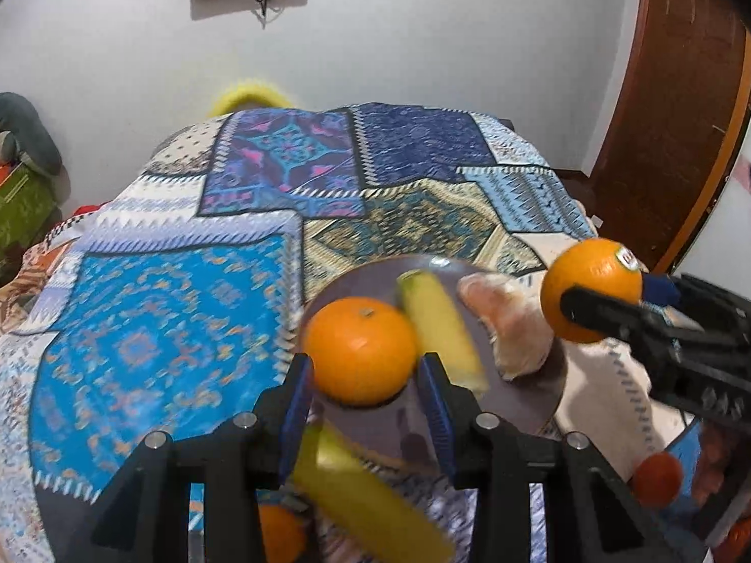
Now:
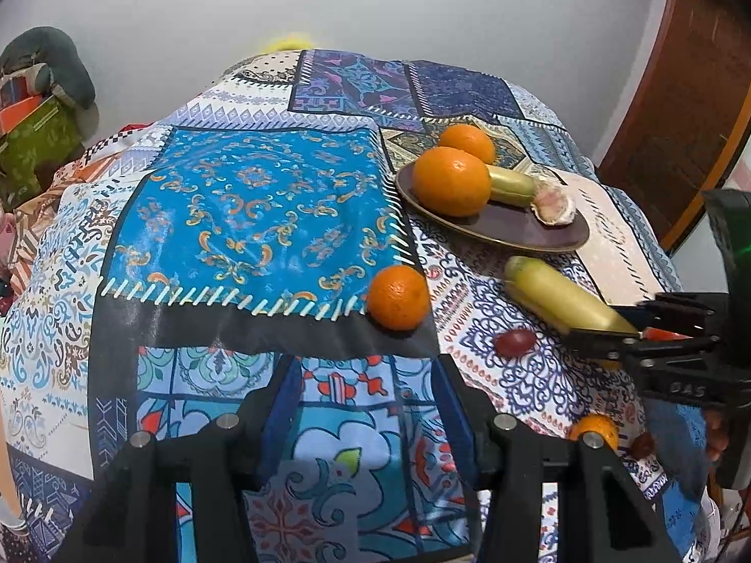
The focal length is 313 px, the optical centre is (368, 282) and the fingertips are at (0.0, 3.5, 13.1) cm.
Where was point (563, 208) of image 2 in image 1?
[533, 346]
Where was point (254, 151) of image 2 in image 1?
[147, 296]
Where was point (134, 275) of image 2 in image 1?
[52, 470]
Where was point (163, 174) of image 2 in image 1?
[56, 352]
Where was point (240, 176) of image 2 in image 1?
[122, 351]
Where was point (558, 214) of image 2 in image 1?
[524, 360]
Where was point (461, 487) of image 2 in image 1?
out of view
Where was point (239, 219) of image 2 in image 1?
[122, 417]
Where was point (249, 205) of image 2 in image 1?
[129, 399]
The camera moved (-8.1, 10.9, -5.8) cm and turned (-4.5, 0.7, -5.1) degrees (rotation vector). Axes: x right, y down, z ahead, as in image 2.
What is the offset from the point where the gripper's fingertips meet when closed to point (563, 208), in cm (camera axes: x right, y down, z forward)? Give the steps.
In image 1: (533, 346)
Lens distortion: too large to triangulate
Depth ≈ 25.0 cm
Right of the camera ≈ 18.7 cm
Down from the camera ≈ -7.1 cm
Offset = (right, down, depth) − fingertips = (18.7, -7.1, 25.0) − (0.0, 3.5, 13.1) = (18.7, -10.6, 11.9) cm
Would closing now pinch that exact spot? no
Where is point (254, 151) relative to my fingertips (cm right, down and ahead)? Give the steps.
In image 1: (147, 296)
Lens distortion: too large to triangulate
Depth ≈ 27.7 cm
Right of the camera ≈ -11.3 cm
Down from the camera ≈ -13.1 cm
Offset = (right, down, depth) − fingertips = (-11.3, -13.1, 27.7) − (0.0, 3.5, 13.1) = (-11.3, -16.6, 14.6) cm
Would closing now pinch that exact spot? no
